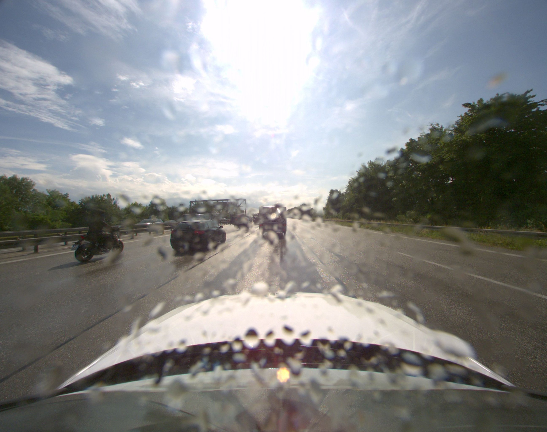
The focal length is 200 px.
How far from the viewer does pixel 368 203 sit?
33.9m

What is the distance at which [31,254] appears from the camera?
9084 millimetres

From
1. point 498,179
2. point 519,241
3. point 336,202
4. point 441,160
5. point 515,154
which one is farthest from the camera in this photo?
point 336,202

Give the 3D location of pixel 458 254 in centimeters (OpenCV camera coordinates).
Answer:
(666, 146, 754)

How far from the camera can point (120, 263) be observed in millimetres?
7058

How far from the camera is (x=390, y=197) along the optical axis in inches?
1088

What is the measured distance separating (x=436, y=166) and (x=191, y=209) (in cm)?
7232

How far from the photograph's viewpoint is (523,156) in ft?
38.2

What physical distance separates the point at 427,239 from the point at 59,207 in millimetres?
61783

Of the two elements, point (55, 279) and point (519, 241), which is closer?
point (55, 279)

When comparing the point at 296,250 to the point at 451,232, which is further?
the point at 451,232

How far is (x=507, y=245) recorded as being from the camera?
9301 millimetres

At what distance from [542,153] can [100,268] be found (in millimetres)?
21480

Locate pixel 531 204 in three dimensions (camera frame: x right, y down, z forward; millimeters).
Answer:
(13924, -585, 11217)

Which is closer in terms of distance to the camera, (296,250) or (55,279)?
(55,279)

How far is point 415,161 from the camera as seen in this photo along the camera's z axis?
1913 centimetres

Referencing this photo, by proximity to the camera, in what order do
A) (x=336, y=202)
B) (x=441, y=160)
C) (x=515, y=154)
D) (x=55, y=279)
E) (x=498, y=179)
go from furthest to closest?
(x=336, y=202) → (x=441, y=160) → (x=498, y=179) → (x=515, y=154) → (x=55, y=279)

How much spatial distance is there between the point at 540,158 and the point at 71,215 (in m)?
57.7

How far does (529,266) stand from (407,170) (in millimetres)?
16521

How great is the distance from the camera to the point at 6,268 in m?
6.43

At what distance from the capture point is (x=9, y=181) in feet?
99.7

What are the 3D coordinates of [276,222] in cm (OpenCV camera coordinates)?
(-9, 58, 1540)

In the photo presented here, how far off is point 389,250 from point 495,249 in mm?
4633
